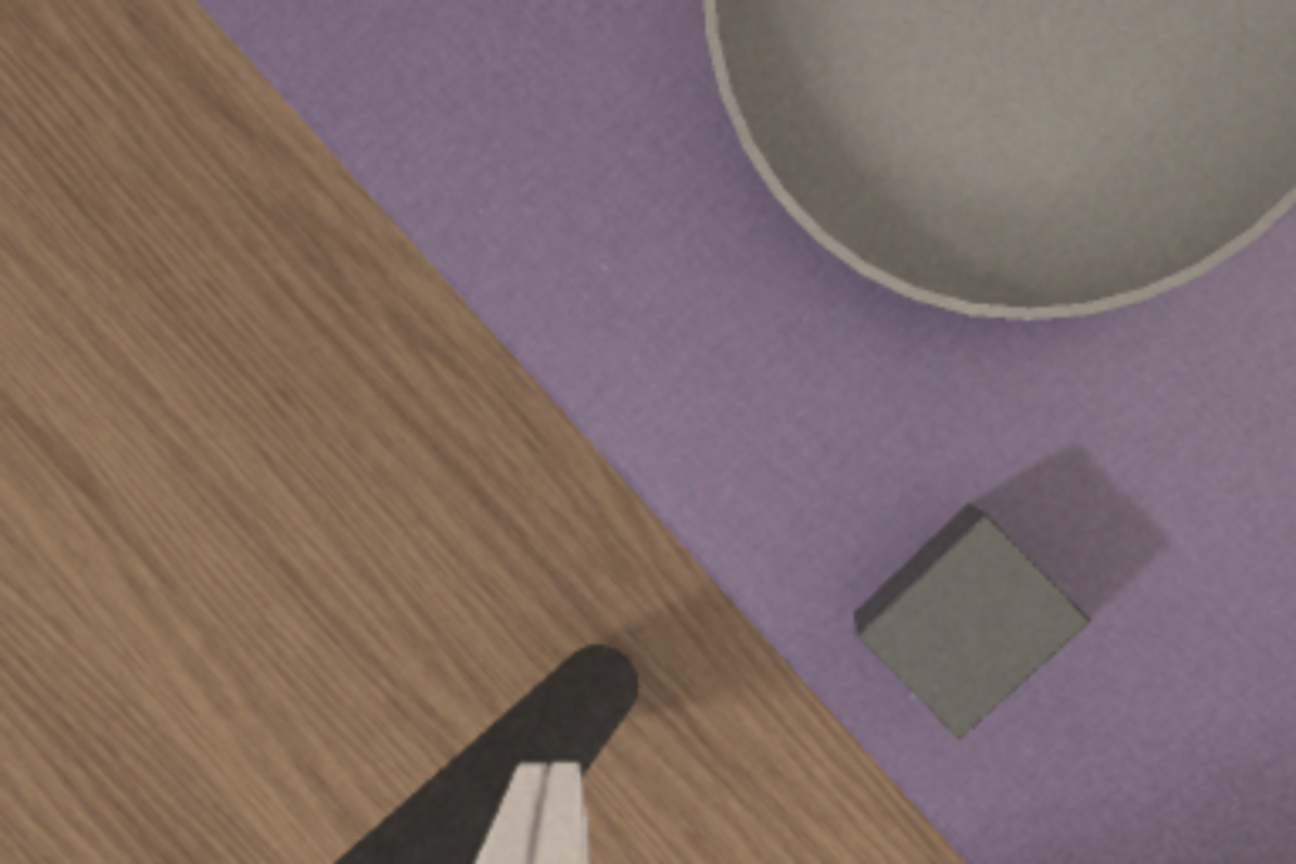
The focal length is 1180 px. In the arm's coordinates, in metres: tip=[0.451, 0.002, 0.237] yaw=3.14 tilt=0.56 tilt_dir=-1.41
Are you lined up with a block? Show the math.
Block: pixel (966, 619)
Going straight down, the gripper lands at: (731, 555)
Offset right in the image ≈ 0.066 m
Offset up in the image ≈ -0.014 m
Image right, in the arm's axes = (cos(yaw), sin(yaw)) = (cos(3.14), sin(3.14)) = (-1.000, 0.002)
Image up, in the arm's axes = (-sin(yaw), cos(yaw)) = (-0.002, -1.000)
Move = offset right × image right + offset up × image up = 0.066 × (-1.000, 0.002) + (-0.014) × (-0.002, -1.000) = (-0.066, 0.014) m
Target = tip + move = (0.451, 0.002) + (-0.066, 0.014) = (0.385, 0.016) m
Distance to move = √((-0.066)² + 0.014²) = 0.067 m
Lined up (within 0.02 m)? 0.067 ≥ 0.02, so no
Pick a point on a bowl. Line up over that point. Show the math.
Bowl: pixel (1051, 28)
Going straight down, the gripper lands at: (731, 555)
Offset right in the image ≈ 0.093 m
Offset up in the image ≈ 0.144 m
Image right, in the arm's axes = (cos(yaw), sin(yaw)) = (cos(3.14), sin(3.14)) = (-1.000, 0.002)
Image up, in the arm's axes = (-sin(yaw), cos(yaw)) = (-0.002, -1.000)
Move = offset right × image right + offset up × image up = 0.093 × (-1.000, 0.002) + 0.144 × (-0.002, -1.000) = (-0.093, -0.144) m
Target = tip + move = (0.451, 0.002) + (-0.093, -0.144) = (0.358, -0.142) m
Distance to move = √((-0.093)² + (-0.144)²) = 0.171 m
Lined up to begin with (within 0.02 m)? 0.171 ≥ 0.02, so no
